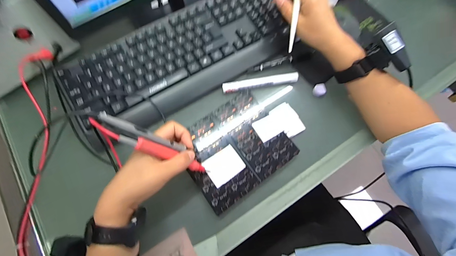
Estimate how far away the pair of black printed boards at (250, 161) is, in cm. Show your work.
Endpoints: (189, 174), (269, 113)
Real span ≈ 16.6 cm
Apparent span = √((269 − 189)² + (174 − 113)²) = 101 px
Focal length ≈ 200 px
Distance from the camera = focal length × real span / apparent span = 200 × 16.6 / 101 = 32.9 cm
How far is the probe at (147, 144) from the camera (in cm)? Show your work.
Endpoints: (93, 125), (204, 169)
Real span ≈ 15.2 cm
Apparent span = √((204 − 93)² + (169 − 125)²) = 119 px
Distance from the camera = focal length × real span / apparent span = 200 × 15.2 / 119 = 25.5 cm
